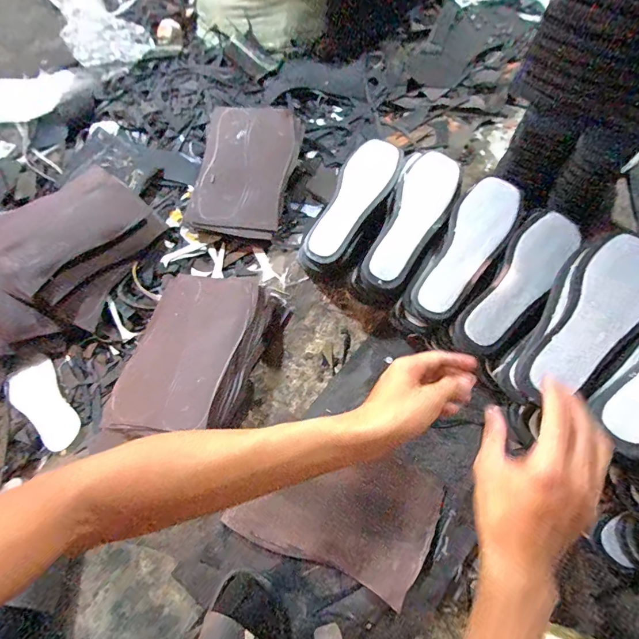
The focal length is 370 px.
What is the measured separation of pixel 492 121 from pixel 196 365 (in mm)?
764

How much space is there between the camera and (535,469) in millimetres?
287

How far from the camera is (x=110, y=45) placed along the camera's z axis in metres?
0.925

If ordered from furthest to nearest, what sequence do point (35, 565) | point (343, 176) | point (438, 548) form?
1. point (343, 176)
2. point (438, 548)
3. point (35, 565)

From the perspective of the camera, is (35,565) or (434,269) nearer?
(35,565)

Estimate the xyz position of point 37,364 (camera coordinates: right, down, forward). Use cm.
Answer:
(-51.8, 8.3, 68.1)

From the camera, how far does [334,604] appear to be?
1.574 ft

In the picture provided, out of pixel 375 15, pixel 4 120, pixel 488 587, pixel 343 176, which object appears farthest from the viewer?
pixel 4 120

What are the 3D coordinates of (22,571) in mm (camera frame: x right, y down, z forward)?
(-184, 156, 230)

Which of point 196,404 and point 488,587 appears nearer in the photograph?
point 488,587

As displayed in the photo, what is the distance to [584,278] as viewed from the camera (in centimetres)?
42.9

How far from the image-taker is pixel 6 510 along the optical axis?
23.9cm

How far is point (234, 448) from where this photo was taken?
0.303 meters

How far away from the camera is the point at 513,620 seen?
0.267 metres

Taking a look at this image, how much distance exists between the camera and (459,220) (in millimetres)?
540

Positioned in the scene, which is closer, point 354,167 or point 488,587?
point 488,587

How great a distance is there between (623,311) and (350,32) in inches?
31.69

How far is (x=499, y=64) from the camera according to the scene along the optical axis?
810mm

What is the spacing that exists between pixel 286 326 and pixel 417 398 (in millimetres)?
348

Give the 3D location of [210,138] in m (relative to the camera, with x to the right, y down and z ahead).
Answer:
(-0.227, -0.377, 0.772)

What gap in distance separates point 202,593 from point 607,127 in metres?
0.869

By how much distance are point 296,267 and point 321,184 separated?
21.0cm

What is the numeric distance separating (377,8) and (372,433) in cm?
93.7
